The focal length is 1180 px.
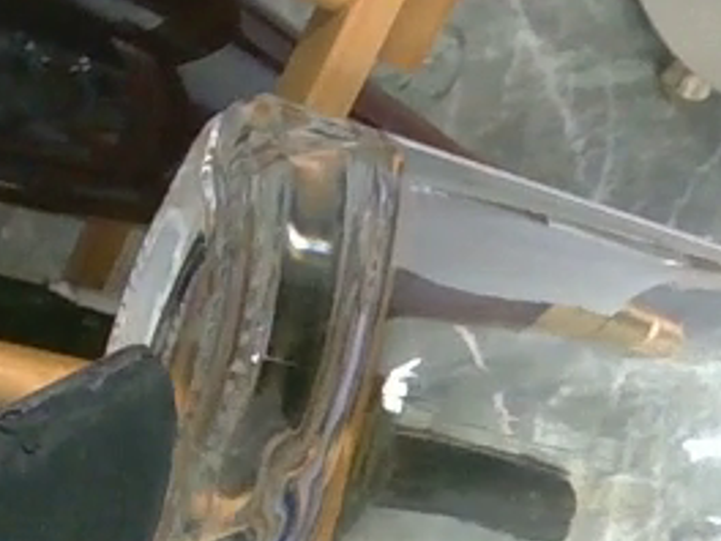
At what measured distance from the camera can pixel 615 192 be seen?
0.540 metres

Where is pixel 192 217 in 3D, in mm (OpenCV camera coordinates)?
(-21, -7, 161)

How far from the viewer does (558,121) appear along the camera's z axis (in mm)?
530

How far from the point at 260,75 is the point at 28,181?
56mm

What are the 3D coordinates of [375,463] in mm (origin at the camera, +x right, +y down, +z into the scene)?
(3, 25, 158)

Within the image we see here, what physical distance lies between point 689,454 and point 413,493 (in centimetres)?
4.2

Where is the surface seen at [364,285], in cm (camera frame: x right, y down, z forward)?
(0.1, 0.2, 15.8)

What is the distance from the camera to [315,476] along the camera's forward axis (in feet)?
0.513

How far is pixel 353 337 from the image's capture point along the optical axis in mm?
157

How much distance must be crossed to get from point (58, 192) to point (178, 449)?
13.1 centimetres

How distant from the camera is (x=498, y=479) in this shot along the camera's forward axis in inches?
6.41

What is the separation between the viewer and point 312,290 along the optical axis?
157mm

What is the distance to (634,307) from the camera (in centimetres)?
17.2

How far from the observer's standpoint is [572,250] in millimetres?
173

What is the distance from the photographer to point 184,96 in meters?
0.273

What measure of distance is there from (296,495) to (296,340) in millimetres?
20

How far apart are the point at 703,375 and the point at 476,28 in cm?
36.8

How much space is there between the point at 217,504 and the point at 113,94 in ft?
0.438
